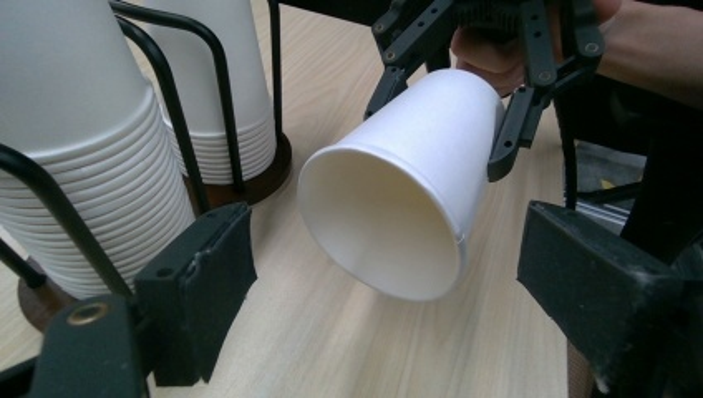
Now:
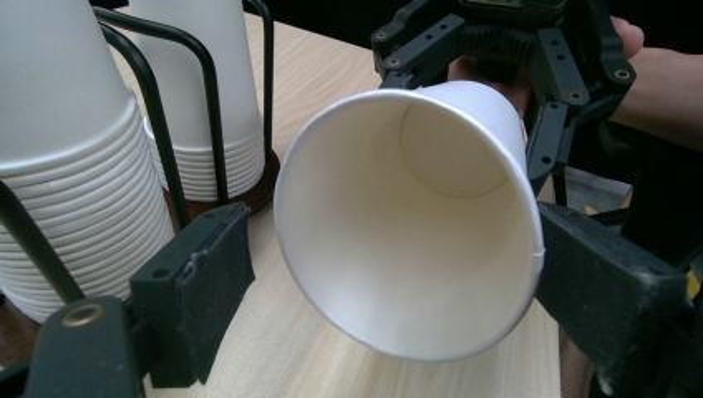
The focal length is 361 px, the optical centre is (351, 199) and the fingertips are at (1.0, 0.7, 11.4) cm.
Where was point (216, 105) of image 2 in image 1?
[227, 91]
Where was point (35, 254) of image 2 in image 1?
[74, 235]
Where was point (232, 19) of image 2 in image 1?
[239, 3]
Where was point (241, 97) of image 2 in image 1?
[251, 81]
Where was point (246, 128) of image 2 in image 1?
[257, 111]
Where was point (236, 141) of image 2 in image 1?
[248, 125]
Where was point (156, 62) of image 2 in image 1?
[170, 50]
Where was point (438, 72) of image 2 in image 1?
[436, 50]
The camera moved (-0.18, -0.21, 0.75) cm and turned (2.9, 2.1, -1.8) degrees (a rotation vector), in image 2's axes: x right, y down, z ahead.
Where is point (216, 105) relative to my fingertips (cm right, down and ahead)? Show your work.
Match in image 1: (227, 91)
Lens distortion: small
With the camera's turn undone = (227, 91) rotated by (-2.9, -2.1, 1.8) degrees = (217, 105)
Disparity in x = 217 - 216 = 1 px, too small to triangulate
Depth ~ 19.0 cm
Right of the camera = (x - centre x) * depth / focal length = (216 - 351) * 19.0 / 361 = -7.1 cm
Down from the camera = (y - centre y) * depth / focal length = (105 - 199) * 19.0 / 361 = -4.9 cm
Offset = (right, down, depth) - fingertips = (-7.1, -4.9, 19.0) - (1.0, 0.7, 11.4) = (-8.1, -5.6, 7.6) cm
If I closed now, would that point be between the fingertips? no
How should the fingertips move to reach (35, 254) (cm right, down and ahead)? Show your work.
Match in image 1: (74, 235)
Lens distortion: small
With the camera's turn undone = (74, 235) rotated by (-2.9, -2.1, 1.8) degrees = (49, 246)
Disparity in x = 49 - 35 = 14 px
Pixels from centre = 49 - 351 = -302 px
Depth = (focal length * move right - pixels from centre * move ahead) / disparity = (361 * (-0.18) - (-302) * 0.75) / 14 = (-64.98 - (-226.5)) / 14 = 161.52 / 14 = 11.5 cm
Right of the camera = (x - centre x) * depth / focal length = (35 - 351) * 11.5 / 361 = -10.1 cm
Down from the camera = (y - centre y) * depth / focal length = (254 - 199) * 11.5 / 361 = 1.8 cm
Offset = (right, down, depth) - fingertips = (-10.1, 1.8, 11.5) - (1.0, 0.7, 11.4) = (-11.1, 1.1, 0.1) cm
If I closed now, would that point be between the fingertips? no
